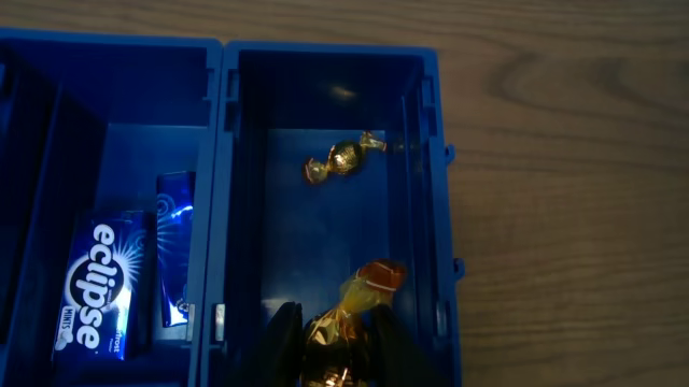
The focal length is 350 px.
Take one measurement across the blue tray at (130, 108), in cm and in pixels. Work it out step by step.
Real size ≈ 13.5 cm
Edge pixels: (231, 44), (231, 357)
Size in pixels = 357 - 44 = 313 px
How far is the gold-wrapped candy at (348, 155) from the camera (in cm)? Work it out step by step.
Real size ≈ 5.5 cm
Edge pixels: (305, 180), (378, 139)
Size in pixels = √((378 - 305)² + (180 - 139)²) = 84 px
Depth = focal length × real size / size in pixels = 350 × 5.5 / 84 = 22.9 cm
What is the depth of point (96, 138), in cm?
21.0
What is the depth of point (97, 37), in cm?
15.4
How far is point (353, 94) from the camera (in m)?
0.20
